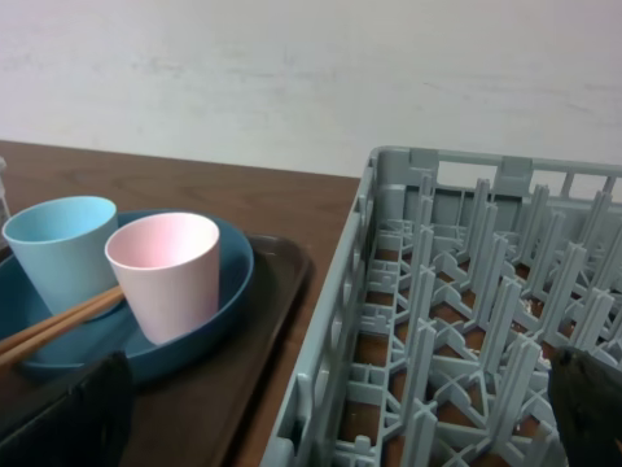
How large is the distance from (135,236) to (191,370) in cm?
10.6

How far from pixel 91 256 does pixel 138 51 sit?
1.420ft

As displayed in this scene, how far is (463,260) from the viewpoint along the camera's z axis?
16.62 inches

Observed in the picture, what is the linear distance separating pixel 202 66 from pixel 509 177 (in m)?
0.44

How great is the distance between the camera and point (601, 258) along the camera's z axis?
37.3cm

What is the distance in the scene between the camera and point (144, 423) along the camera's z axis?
0.28 m

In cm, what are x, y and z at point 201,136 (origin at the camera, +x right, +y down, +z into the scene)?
(-16.9, -15.0, 66.2)

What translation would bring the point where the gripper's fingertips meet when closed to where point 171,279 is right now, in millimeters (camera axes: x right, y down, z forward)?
(-94, -5, 182)

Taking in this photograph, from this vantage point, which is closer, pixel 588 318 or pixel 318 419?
pixel 318 419

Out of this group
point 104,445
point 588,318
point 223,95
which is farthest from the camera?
point 223,95

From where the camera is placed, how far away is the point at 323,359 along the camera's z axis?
217 mm

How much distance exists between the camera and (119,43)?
0.63 meters

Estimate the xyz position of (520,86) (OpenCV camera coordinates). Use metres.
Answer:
(0.262, -0.184, 0.509)

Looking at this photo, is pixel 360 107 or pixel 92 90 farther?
pixel 92 90

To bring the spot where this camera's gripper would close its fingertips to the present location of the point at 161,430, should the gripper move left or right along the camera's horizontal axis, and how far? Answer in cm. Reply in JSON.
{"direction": "left", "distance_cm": 10.0}

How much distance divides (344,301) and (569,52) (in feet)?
1.44

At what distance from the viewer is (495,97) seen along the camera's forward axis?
0.52 m

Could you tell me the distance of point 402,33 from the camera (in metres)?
0.52

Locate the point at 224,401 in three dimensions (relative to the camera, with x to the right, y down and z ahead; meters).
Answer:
(-0.059, 0.115, 0.291)

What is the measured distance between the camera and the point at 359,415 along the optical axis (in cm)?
27.8

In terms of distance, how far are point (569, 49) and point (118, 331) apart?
0.56 meters

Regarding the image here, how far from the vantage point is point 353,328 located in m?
0.31

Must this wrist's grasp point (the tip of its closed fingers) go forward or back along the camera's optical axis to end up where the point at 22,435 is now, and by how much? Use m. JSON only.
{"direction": "back", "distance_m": 0.029}

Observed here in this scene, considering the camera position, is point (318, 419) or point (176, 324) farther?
point (176, 324)

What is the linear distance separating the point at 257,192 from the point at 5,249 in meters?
0.28

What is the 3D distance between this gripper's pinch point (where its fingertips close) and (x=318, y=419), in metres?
0.12

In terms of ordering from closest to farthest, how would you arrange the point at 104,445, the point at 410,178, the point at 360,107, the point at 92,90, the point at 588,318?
the point at 104,445 < the point at 588,318 < the point at 410,178 < the point at 360,107 < the point at 92,90
